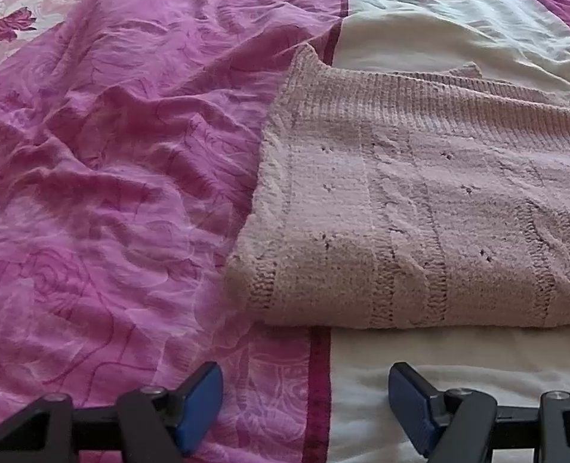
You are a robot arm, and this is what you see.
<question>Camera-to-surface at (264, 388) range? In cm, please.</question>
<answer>16.1</answer>
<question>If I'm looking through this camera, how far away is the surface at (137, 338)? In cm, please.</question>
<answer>17.9</answer>
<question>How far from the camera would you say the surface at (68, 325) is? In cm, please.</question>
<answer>18.6</answer>
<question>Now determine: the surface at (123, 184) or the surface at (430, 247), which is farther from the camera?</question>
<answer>surface at (123, 184)</answer>
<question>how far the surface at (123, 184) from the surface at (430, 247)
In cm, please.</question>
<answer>18.0</answer>
